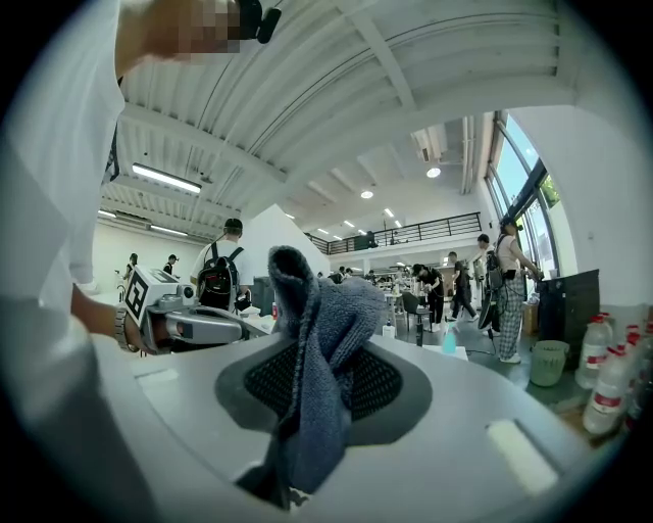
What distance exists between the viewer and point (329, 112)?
128.6cm

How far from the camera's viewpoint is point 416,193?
5.930 m

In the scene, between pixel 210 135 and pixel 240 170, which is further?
pixel 240 170

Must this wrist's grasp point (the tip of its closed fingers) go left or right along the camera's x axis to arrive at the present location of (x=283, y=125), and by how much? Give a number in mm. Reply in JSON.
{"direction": "left", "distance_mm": 492}

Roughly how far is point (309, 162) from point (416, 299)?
2773 millimetres

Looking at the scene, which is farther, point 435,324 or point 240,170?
point 435,324

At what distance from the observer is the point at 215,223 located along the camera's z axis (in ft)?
13.342

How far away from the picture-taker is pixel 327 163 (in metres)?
1.771

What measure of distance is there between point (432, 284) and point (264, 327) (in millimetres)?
3029

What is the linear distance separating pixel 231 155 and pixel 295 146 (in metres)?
0.850

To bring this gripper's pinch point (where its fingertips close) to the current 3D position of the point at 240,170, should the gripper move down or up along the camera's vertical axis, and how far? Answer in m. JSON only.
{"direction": "up", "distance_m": 1.428}

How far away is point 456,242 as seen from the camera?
4962 millimetres

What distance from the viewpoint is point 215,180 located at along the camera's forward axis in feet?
7.356

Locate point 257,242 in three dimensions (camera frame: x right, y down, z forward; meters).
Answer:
(-1.756, -0.331, 3.705)

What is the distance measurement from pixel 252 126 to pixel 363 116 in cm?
126.0

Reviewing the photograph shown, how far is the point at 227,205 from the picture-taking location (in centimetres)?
312.9

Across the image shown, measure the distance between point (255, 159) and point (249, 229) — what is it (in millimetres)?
2033

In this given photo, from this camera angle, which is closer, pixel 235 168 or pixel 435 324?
pixel 235 168

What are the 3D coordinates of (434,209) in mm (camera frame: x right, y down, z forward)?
(4539, -1934, 5605)

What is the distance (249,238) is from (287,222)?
1685mm

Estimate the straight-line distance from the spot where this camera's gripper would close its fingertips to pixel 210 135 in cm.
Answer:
244.2

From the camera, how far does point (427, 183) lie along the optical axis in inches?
220.41

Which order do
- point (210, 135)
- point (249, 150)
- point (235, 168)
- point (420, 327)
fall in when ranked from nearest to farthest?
point (420, 327) < point (210, 135) < point (249, 150) < point (235, 168)

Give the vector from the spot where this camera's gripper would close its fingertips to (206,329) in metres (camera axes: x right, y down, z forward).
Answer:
(-0.124, 0.027, 0.026)

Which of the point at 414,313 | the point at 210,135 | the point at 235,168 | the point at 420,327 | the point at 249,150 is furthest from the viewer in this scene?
the point at 414,313

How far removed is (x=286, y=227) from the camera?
15.856 feet

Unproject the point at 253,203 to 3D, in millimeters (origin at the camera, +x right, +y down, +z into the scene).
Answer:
(-1511, -1070, 2915)
